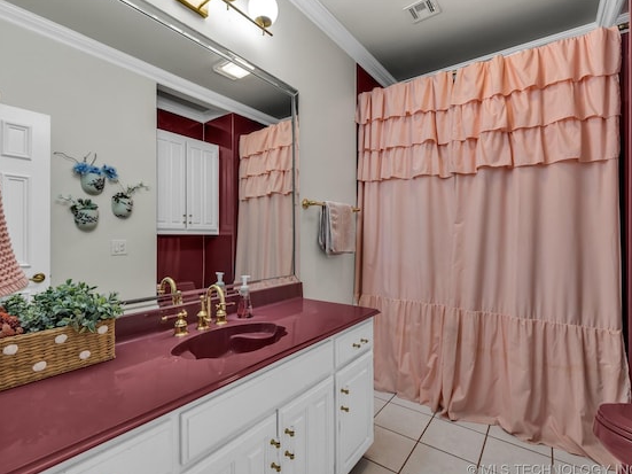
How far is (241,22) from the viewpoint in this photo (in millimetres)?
1569

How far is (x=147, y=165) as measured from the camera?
3.97ft

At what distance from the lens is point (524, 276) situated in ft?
6.27

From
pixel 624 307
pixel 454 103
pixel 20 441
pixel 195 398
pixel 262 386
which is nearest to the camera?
pixel 20 441

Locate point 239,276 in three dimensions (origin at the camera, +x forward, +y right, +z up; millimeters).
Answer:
(1602, -367, -185)

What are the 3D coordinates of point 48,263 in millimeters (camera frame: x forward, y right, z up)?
(984, -789, -78)

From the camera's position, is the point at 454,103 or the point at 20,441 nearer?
the point at 20,441

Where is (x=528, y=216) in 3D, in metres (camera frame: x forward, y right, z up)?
(1.90, 1.18, 0.11)

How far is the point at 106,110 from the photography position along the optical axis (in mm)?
1092

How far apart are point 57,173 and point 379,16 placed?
188 cm

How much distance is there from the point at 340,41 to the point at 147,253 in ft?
5.91

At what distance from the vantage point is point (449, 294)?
214 centimetres

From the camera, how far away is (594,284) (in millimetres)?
1770

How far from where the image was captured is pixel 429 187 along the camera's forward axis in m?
2.23

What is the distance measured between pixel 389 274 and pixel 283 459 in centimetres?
150

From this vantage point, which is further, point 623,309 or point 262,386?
point 623,309

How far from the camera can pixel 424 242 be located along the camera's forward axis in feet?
7.32

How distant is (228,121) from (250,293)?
2.69ft

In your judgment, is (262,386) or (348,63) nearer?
(262,386)

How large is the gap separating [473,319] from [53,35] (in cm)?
230

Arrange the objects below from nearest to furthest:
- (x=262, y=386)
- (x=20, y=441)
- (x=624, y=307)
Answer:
1. (x=20, y=441)
2. (x=262, y=386)
3. (x=624, y=307)

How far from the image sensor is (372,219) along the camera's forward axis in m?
2.44

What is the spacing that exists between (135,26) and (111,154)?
48 cm
